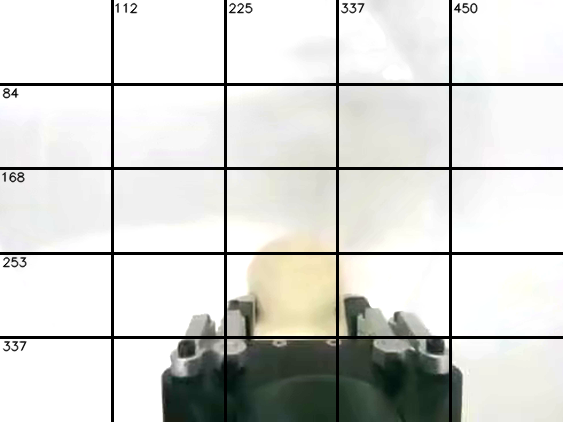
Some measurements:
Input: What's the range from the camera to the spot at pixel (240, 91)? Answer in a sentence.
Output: That's 276 millimetres.
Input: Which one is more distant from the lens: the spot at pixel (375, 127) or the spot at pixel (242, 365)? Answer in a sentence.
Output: It's the spot at pixel (375, 127).
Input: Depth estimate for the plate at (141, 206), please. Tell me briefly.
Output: Close to 273 millimetres.
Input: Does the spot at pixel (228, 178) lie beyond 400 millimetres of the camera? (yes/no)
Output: No.
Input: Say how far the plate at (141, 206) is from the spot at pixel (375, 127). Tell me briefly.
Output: About 184 millimetres apart.
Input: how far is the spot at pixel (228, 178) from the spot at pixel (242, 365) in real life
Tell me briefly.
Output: Estimated: 160 millimetres.
